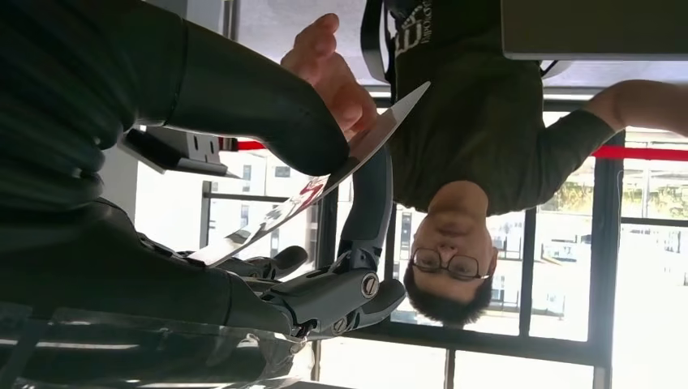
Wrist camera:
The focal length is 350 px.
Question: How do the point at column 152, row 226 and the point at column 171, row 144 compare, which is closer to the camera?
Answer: point at column 171, row 144

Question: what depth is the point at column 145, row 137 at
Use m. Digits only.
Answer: 1.22

